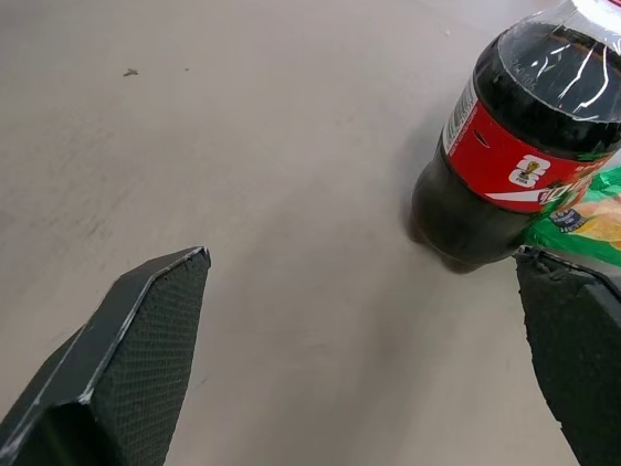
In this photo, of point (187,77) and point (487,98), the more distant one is point (187,77).
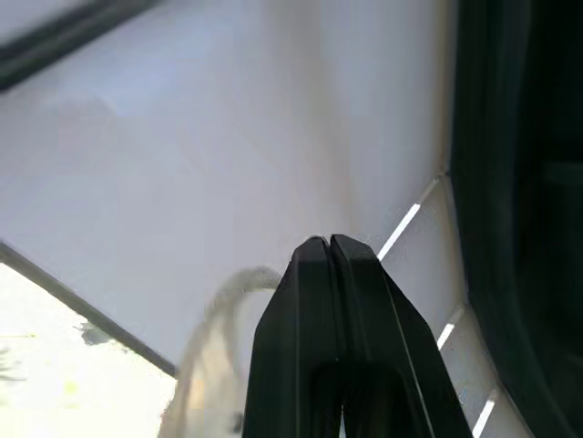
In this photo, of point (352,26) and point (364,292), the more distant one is point (352,26).
